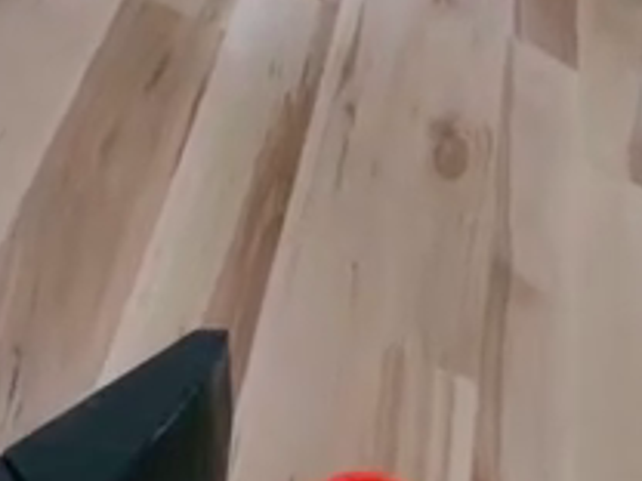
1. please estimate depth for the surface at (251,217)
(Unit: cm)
roughly 39.0 centimetres
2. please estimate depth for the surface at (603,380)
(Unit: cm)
roughly 42.9 centimetres
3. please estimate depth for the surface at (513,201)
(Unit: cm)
roughly 46.2 centimetres
